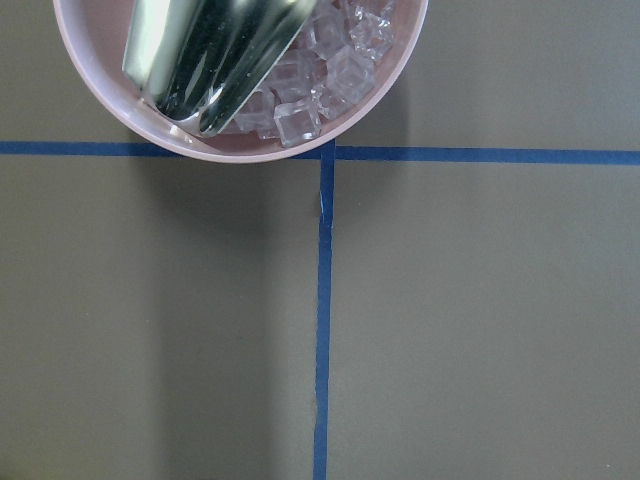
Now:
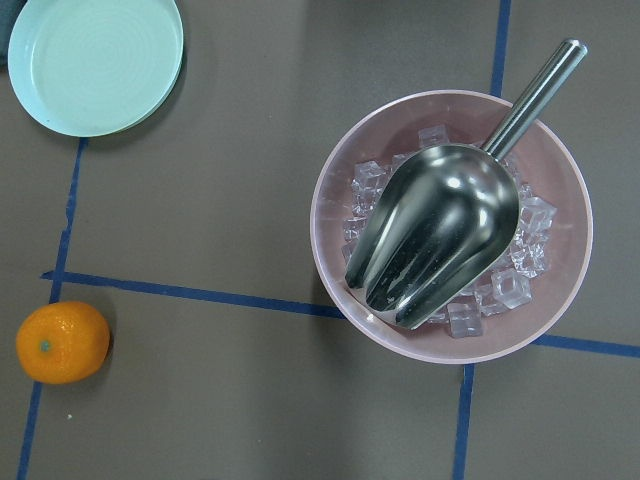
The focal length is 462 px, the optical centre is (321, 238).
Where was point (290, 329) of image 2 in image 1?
[106, 177]
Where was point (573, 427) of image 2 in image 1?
[451, 252]
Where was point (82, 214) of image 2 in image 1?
out of view
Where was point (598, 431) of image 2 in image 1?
[480, 253]
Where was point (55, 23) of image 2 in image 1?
out of view
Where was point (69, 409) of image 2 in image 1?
out of view
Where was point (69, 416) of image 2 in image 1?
out of view
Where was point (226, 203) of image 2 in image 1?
[3, 24]
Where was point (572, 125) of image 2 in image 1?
out of view
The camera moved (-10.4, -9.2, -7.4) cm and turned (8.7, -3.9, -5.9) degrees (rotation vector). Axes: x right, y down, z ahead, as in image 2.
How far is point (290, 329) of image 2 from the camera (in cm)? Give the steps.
Match in image 1: (106, 177)
Lens distortion: small
With the camera's turn undone = (106, 177) rotated by (-8.7, 3.9, 5.9) degrees = (149, 229)
Shift in x = 149 - 290 = -141 px
Pixels from centre = 149 - 321 = -172 px
Depth = (focal length · move right - pixels from centre · move ahead) / shift = (462 · (-10.4) - (-172) · (-7.4)) / (-141) = (-4804.8 - 1272.8) / (-141) = -6077.6 / (-141) = 43.1 cm
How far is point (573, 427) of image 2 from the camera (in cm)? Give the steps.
Match in image 1: (451, 252)
Lens distortion: small
With the camera's turn undone = (451, 252) rotated by (-8.7, 3.9, 5.9) degrees = (483, 340)
Shift in x = 483 - 573 = -90 px
Pixels from centre = 483 - 321 = 162 px
Depth = (focal length · move right - pixels from centre · move ahead) / shift = (462 · (-10.4) - 162 · (-7.4)) / (-90) = (-4804.8 - (-1198.8)) / (-90) = -3606 / (-90) = 40.1 cm
